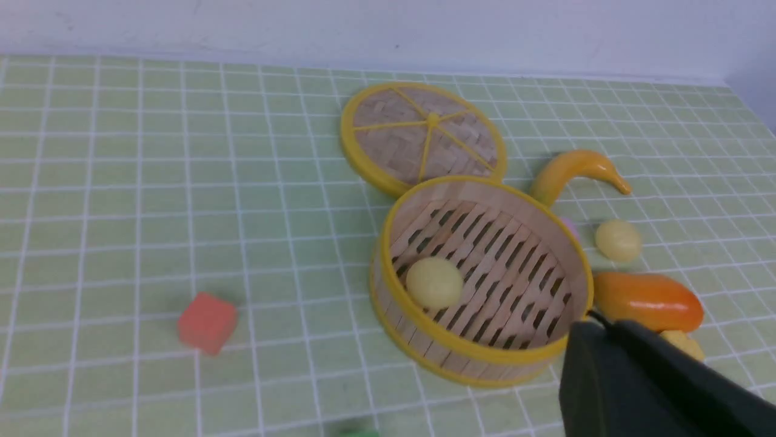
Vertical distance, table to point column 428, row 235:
27 mm.
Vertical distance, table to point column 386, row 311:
27 mm.
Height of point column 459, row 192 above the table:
47 mm.
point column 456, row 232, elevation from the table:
26 mm.
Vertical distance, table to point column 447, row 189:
52 mm.
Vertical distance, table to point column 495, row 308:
27 mm.
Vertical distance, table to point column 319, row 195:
0 mm.
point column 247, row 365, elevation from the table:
0 mm.
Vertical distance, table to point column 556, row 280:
32 mm.
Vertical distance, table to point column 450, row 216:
25 mm.
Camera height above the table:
472 mm.
